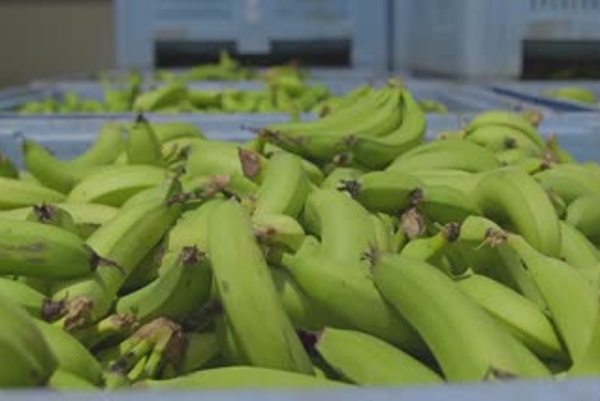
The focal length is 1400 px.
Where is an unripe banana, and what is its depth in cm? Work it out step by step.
Position in the image: (241, 379)
Opposite edges: (145, 383), (347, 384)
Size in the image = √((347 − 145)² + (384 − 383)²) = 202 px
Physical size ≈ 16.0 cm
Distance from the camera = focal length × physical size / size in the image = 1400 × 16.0 / 202 = 110.9 cm
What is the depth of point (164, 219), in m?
1.34
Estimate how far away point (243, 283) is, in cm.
117.8
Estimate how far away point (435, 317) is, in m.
1.16
